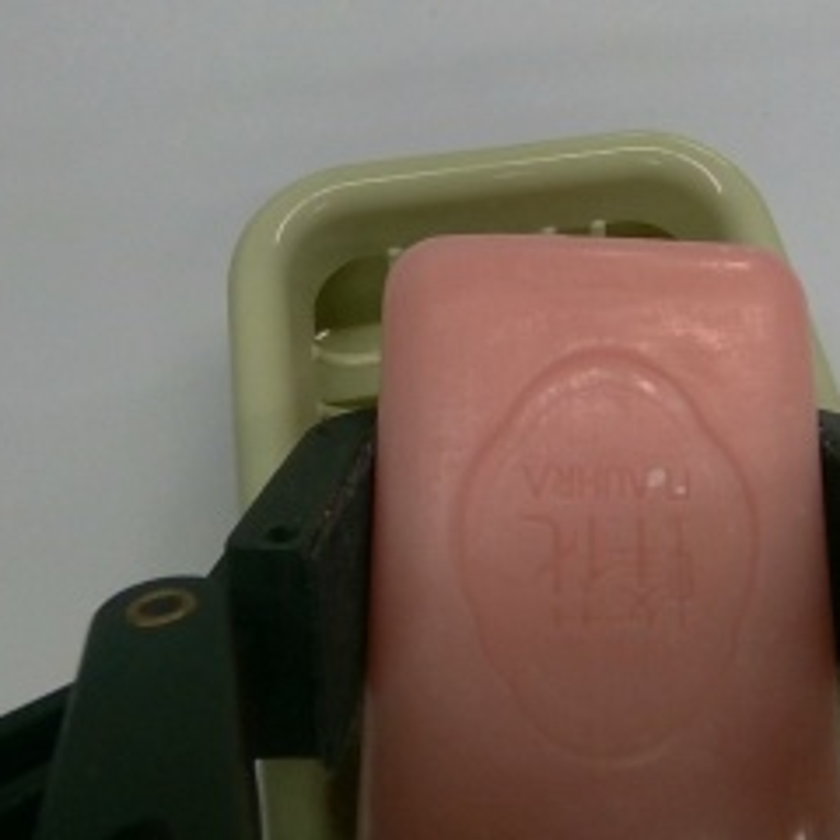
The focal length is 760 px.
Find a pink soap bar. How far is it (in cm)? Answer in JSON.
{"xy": [603, 701], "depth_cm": 7.0}
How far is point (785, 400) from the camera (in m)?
0.078
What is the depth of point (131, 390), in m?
0.137
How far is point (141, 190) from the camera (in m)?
0.151
